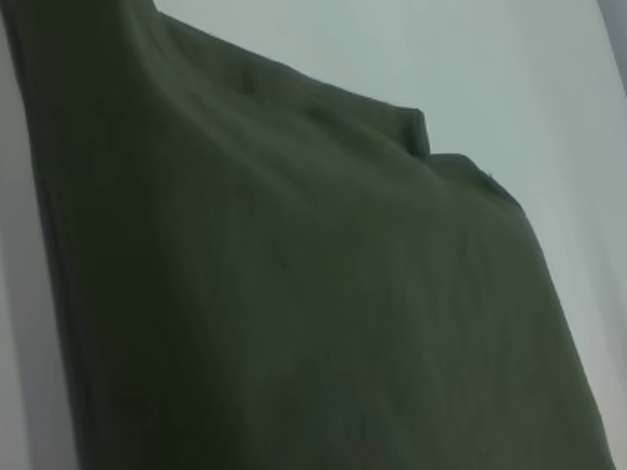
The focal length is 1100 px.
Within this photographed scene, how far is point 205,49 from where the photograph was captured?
0.320 m

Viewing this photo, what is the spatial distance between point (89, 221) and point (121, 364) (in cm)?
3.2

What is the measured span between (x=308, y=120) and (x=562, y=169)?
32.8 cm

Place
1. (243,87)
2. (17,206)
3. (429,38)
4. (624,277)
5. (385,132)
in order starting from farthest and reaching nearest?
(624,277) → (429,38) → (385,132) → (243,87) → (17,206)

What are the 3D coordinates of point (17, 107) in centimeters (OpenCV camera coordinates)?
(-6.7, -2.9, 24.6)

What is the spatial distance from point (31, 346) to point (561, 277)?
0.401 meters

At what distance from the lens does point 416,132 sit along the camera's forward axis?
44.1cm

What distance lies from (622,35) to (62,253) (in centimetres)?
74.7

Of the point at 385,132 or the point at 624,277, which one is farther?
the point at 624,277

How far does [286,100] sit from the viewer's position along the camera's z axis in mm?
354

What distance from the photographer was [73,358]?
9.42 inches

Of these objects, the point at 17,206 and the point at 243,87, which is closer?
the point at 17,206

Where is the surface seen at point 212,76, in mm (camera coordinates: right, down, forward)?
(-30, -46, 320)

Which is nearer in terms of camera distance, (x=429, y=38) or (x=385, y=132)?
(x=385, y=132)

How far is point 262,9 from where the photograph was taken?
368mm

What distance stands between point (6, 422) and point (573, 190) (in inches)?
19.49

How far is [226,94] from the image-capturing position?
31.9 cm

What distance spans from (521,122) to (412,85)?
0.149 meters

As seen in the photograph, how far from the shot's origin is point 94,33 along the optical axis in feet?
0.818

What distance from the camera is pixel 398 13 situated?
1.587 feet

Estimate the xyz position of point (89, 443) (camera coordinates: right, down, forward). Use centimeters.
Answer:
(-4.8, 4.5, 23.7)

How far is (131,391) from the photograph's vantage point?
0.237 meters

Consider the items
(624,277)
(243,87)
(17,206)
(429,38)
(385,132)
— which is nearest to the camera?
(17,206)
